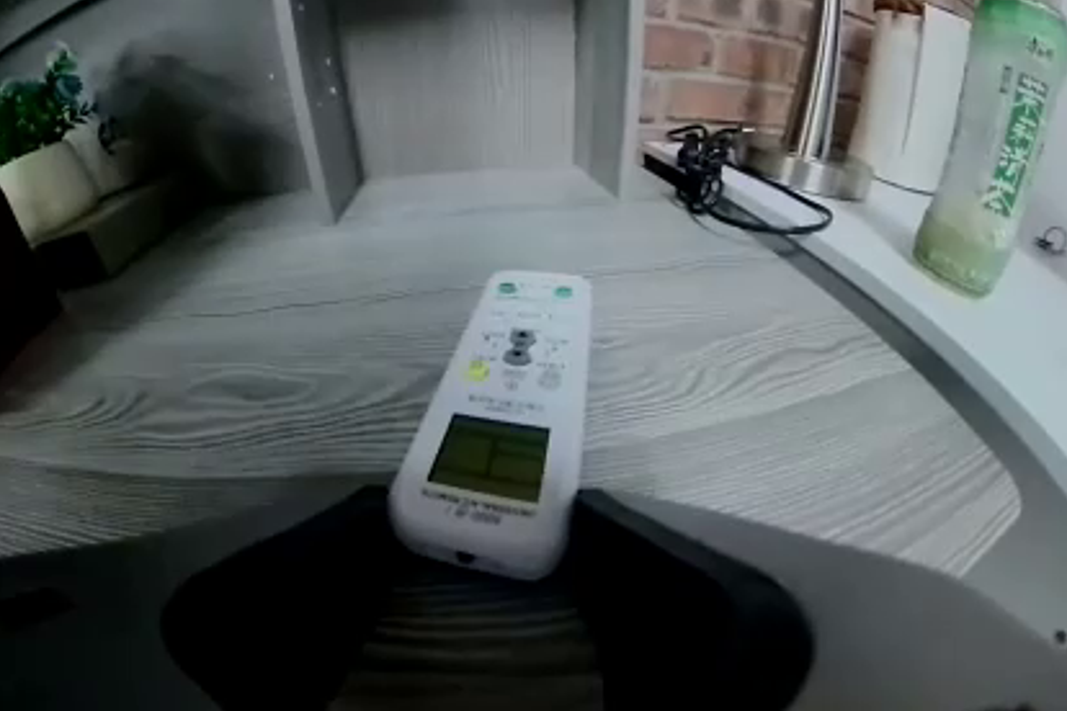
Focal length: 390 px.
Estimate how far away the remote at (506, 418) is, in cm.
13.1
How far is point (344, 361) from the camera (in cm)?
17.3
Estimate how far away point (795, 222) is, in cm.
22.8
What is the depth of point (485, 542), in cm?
10.1
